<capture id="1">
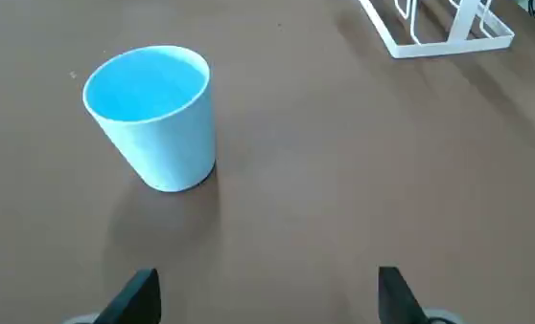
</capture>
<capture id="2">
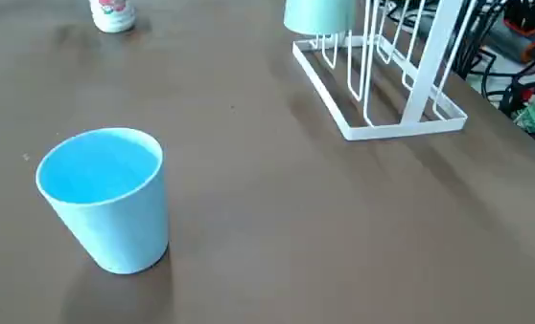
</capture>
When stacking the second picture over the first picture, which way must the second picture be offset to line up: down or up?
up
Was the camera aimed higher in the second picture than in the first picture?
yes
